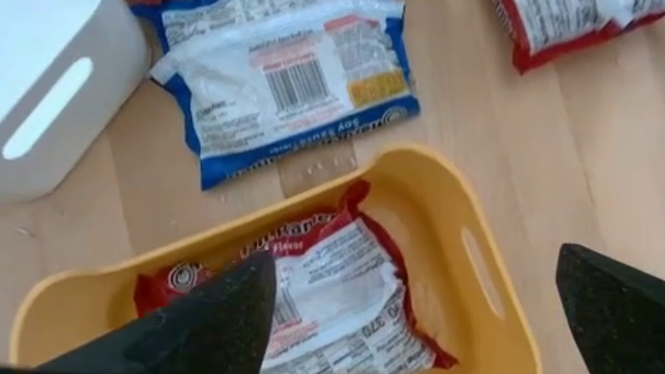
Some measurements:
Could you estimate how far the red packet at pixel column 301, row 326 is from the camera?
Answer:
8.8 in
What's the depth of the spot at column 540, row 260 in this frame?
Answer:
10.9 in
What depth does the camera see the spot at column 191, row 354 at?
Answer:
2.9 in
